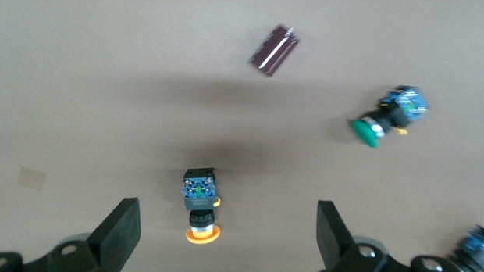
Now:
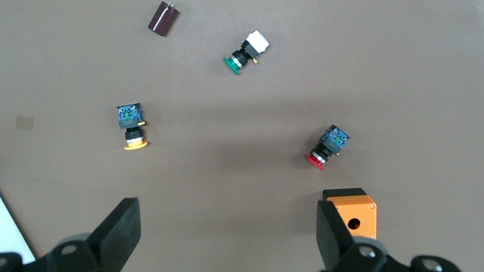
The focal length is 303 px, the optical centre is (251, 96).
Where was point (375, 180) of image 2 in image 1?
out of view
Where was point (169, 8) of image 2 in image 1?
[289, 37]
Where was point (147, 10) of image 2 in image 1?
[249, 33]
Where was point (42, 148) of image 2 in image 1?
[54, 217]
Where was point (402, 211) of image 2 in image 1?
out of view
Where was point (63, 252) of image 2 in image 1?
on the gripper
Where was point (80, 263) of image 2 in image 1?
on the gripper
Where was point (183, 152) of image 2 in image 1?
[266, 242]
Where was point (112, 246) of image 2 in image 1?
on the gripper
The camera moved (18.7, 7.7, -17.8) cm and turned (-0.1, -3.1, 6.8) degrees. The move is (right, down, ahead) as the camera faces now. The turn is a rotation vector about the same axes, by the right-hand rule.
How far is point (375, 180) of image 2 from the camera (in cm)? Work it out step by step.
Same point in image 1: out of view, so can't triangulate
Estimated depth ~ 56.8 cm
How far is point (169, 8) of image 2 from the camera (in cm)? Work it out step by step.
Same point in image 1: (289, 37)
Lens distortion: small
Without the rotation = (289, 37) rotated by (0.1, 3.1, -6.8) degrees = (298, 31)
Parallax in x = 298 - 169 = 129 px
Pixels from centre = 298 - 251 = 47 px
Depth = (focal length * move right - pixels from centre * move ahead) / parallax = (303 * 18.7 - 47 * (-17.8)) / 129 = (5666.1 - (-836.6)) / 129 = 6502.7 / 129 = 50.4 cm
